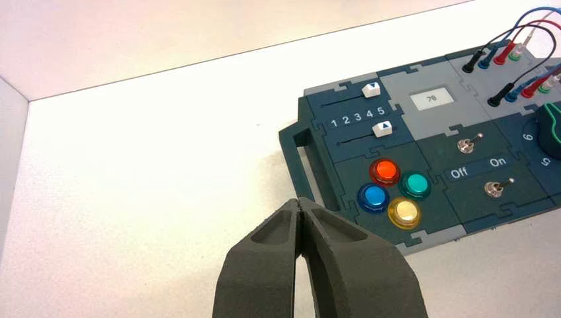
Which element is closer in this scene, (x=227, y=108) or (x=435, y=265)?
(x=435, y=265)

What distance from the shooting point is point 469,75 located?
36.1 centimetres

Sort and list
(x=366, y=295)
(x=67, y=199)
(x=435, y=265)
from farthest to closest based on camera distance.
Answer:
(x=67, y=199) → (x=435, y=265) → (x=366, y=295)

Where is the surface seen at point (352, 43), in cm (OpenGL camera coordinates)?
(12.9, 20.9, -50.4)

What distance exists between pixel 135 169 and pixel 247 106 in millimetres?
190

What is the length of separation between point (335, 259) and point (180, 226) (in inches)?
13.15

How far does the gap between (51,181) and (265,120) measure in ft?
1.06

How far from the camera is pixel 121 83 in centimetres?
48.5

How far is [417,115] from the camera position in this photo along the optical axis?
33.8cm

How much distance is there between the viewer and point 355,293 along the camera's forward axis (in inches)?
2.74

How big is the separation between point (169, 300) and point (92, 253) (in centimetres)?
12.2

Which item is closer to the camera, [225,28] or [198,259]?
[198,259]

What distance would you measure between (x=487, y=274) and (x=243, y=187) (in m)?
0.32

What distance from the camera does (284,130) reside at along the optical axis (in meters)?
0.34

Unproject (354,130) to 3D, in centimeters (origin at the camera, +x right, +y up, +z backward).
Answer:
(8.7, 3.6, -33.2)

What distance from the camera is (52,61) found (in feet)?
1.40

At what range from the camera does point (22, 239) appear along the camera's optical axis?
0.38 meters

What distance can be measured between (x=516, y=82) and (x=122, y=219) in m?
0.54

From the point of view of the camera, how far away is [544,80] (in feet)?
1.07

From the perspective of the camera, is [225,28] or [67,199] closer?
[67,199]

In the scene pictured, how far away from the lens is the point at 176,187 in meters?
0.40

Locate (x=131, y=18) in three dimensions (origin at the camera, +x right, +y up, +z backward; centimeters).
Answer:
(-21.3, 20.5, -40.7)

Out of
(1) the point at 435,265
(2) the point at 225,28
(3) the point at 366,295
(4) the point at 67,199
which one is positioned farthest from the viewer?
(2) the point at 225,28
